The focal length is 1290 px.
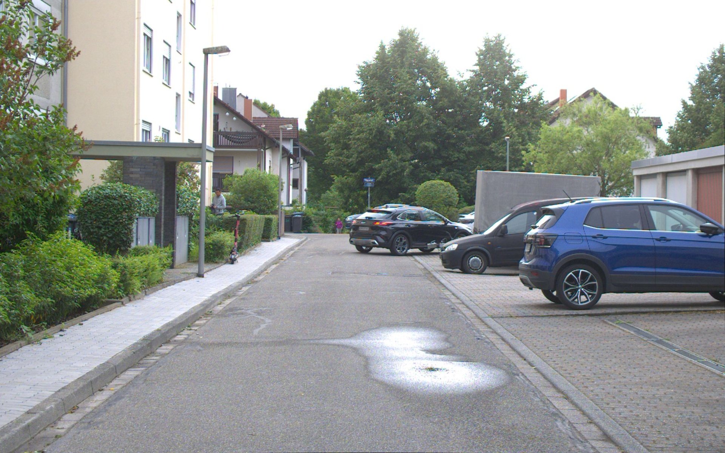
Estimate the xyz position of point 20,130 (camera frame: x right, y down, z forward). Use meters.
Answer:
(-3.27, -0.88, 12.46)

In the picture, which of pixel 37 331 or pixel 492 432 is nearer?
pixel 492 432

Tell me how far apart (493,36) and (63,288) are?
60800mm

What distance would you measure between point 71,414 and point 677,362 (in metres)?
6.22

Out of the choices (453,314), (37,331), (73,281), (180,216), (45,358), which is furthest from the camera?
(180,216)

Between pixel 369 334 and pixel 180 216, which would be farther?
pixel 180 216

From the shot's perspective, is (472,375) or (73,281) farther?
(73,281)

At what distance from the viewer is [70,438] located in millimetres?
8695

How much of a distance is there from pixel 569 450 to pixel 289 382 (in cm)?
347

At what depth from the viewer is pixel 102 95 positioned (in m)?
35.5

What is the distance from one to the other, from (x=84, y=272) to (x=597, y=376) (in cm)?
616

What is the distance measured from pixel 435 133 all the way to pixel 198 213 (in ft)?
137

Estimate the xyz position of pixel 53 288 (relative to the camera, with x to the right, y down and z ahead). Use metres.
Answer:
(-3.24, 0.70, 13.67)

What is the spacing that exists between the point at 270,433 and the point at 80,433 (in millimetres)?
1339

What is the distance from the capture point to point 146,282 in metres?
18.4

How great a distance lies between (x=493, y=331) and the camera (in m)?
15.8

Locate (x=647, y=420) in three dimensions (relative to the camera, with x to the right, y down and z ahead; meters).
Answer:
(2.08, 1.42, 9.36)

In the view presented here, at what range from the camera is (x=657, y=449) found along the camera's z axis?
8.17m

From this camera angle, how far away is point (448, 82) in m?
71.1

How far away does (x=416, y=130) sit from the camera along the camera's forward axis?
228 ft

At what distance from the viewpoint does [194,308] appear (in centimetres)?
1795

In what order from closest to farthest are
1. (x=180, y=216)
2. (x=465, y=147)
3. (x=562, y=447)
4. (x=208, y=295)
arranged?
(x=562, y=447) < (x=208, y=295) < (x=180, y=216) < (x=465, y=147)

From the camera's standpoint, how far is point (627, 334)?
15639mm
